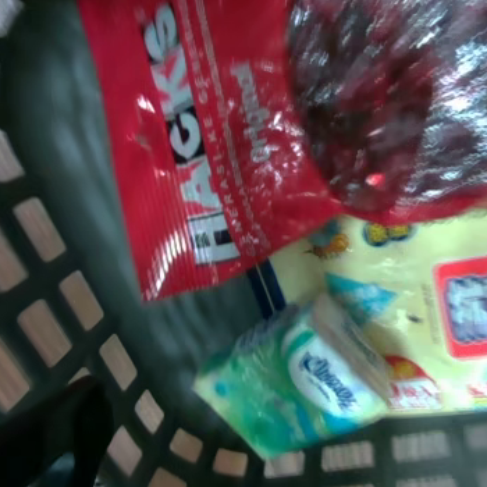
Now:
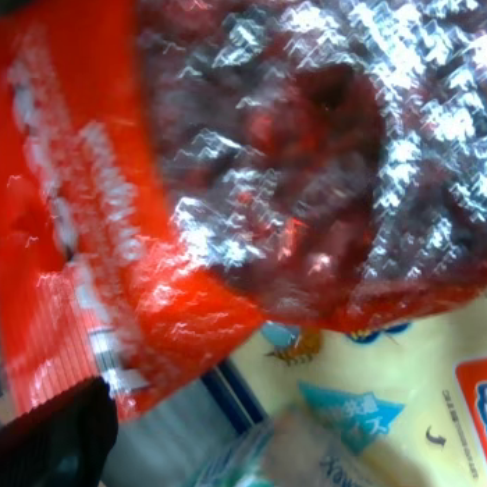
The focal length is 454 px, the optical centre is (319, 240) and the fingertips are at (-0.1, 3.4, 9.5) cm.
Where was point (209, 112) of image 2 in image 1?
[328, 71]
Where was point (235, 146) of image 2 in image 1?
[338, 96]
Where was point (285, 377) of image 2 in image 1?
[316, 270]
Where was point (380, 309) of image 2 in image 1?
[413, 210]
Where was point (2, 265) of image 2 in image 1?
[121, 161]
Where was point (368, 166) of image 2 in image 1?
[417, 122]
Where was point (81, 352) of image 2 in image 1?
[181, 232]
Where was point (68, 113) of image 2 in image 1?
[215, 54]
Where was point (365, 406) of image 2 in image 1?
[368, 293]
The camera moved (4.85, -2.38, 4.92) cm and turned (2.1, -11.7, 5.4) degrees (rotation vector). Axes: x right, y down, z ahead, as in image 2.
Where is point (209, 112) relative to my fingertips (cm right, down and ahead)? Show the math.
Same point in image 1: (328, 71)
Lens distortion: small
Without the rotation = (328, 71) rotated by (-2.1, 11.7, -5.4) degrees = (406, 82)
Parallax in x = 406 - 209 = 197 px
Pixels from centre = 406 - 319 = 87 px
Depth = (focal length * move right - pixels from centre * move ahead) / parallax = (454 * 4.85 - 87 * 4.92) / 197 = (2201.9 - 428.04) / 197 = 1773.86 / 197 = 9.0 cm
Right of the camera = (x - centre x) * depth / focal length = (209 - 319) * 9.0 / 454 = -2.2 cm
Down from the camera = (y - centre y) * depth / focal length = (112 - 240) * 9.0 / 454 = -2.5 cm
From the fingertips = (right, down, depth) - fingertips = (-2.2, -2.5, 9.0) - (-0.1, 3.4, 9.5) = (-2.1, -5.9, -0.5) cm
Between the fingers? no
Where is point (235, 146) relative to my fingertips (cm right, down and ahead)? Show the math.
Same point in image 1: (338, 96)
Lens distortion: small
Without the rotation = (338, 96) rotated by (-2.1, 11.7, -5.4) degrees = (419, 105)
Parallax in x = 419 - 235 = 184 px
Pixels from centre = 419 - 319 = 100 px
Depth = (focal length * move right - pixels from centre * move ahead) / parallax = (454 * 4.85 - 100 * 4.92) / 184 = (2201.9 - 492) / 184 = 1709.9 / 184 = 9.3 cm
Right of the camera = (x - centre x) * depth / focal length = (235 - 319) * 9.3 / 454 = -1.7 cm
Down from the camera = (y - centre y) * depth / focal length = (146 - 240) * 9.3 / 454 = -1.9 cm
From the fingertips = (right, down, depth) - fingertips = (-1.7, -1.9, 9.3) - (-0.1, 3.4, 9.5) = (-1.6, -5.3, -0.2) cm
Between the fingers? no
